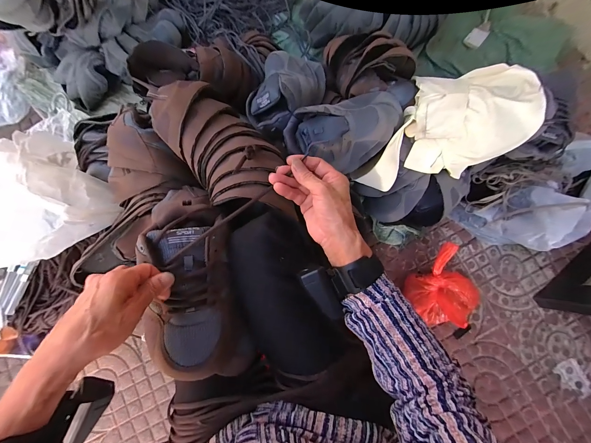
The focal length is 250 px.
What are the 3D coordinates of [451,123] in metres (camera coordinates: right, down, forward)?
(0.339, -0.213, 0.541)

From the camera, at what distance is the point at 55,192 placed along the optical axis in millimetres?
490

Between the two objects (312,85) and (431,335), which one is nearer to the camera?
(431,335)

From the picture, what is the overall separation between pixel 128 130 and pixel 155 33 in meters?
0.62

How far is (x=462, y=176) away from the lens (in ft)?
2.21

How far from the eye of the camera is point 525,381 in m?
0.73

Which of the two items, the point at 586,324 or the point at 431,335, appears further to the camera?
the point at 586,324

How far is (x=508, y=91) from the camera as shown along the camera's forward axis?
0.54m

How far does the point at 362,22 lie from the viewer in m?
0.78

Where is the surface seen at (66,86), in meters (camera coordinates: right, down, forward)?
(-0.800, -0.471, 0.870)

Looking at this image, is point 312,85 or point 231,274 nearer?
point 231,274

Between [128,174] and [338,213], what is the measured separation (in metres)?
0.40

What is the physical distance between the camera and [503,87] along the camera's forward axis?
54.5 centimetres

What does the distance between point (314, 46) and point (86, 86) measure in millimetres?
785

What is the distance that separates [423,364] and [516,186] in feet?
2.28

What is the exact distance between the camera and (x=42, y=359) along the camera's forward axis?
199 millimetres

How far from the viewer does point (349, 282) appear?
11.55 inches

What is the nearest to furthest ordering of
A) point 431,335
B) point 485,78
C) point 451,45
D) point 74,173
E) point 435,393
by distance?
point 435,393 → point 431,335 → point 74,173 → point 485,78 → point 451,45

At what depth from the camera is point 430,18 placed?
794 mm

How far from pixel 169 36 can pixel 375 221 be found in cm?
91.8

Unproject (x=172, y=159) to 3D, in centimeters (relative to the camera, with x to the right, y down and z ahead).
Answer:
(-22.9, -11.6, 46.6)

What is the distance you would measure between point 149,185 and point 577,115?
4.452 ft

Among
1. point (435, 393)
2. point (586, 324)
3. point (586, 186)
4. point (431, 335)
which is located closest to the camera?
point (435, 393)
